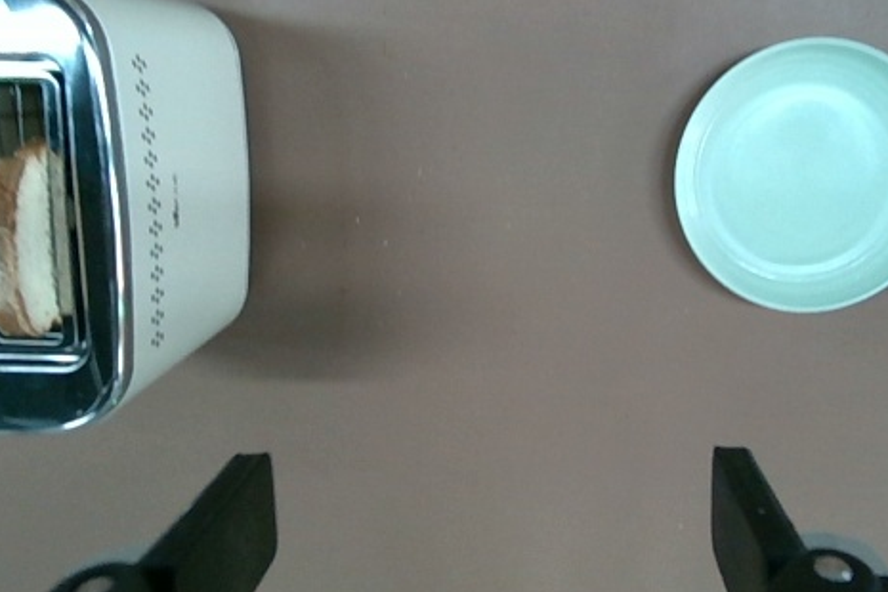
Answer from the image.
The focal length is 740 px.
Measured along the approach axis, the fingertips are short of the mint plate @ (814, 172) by 15.3 in.
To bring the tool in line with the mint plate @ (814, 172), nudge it right.
